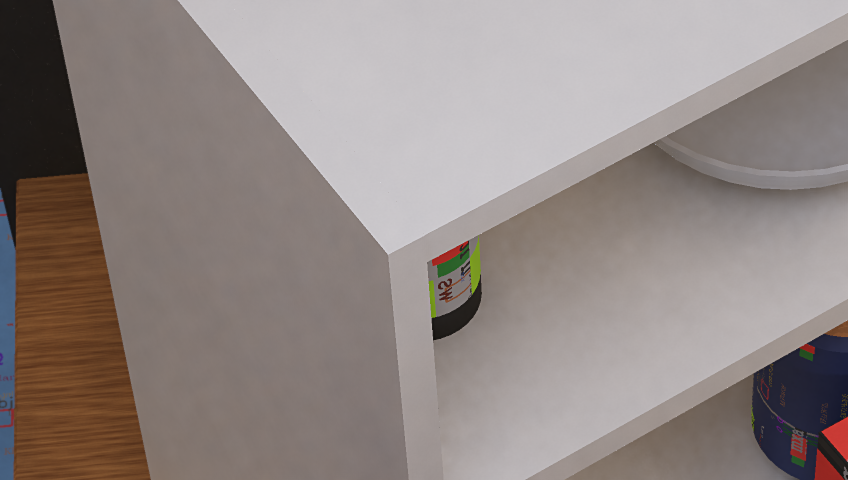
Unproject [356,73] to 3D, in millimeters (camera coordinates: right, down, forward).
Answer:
(-24, -60, 1112)

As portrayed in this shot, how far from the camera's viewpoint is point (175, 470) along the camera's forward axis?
1.512 m

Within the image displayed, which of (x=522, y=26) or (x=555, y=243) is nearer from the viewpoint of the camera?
(x=522, y=26)

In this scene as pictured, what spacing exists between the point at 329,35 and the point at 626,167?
225mm

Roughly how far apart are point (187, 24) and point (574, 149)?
0.158 metres

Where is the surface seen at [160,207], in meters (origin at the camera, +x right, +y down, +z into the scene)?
(-0.110, -0.014, 1.301)

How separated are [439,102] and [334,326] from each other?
10.5 cm

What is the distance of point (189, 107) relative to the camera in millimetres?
1191

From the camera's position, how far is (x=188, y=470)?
1.486 metres

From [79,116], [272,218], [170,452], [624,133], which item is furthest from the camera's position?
[170,452]

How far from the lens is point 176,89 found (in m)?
1.196

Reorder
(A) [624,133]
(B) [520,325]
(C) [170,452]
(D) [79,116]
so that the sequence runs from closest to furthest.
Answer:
(A) [624,133] → (B) [520,325] → (D) [79,116] → (C) [170,452]

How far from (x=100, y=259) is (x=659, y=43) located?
71.1 cm

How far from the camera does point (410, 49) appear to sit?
1.118 m

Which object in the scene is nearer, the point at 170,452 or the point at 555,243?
the point at 555,243

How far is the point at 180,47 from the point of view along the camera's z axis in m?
1.164

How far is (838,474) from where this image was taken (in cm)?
132.0

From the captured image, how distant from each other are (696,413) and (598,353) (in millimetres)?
207

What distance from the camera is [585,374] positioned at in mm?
1243

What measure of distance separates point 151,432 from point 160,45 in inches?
14.74

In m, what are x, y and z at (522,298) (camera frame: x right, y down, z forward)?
(0.040, 0.024, 1.269)

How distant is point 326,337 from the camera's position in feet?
3.845

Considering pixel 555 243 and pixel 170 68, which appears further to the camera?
pixel 555 243
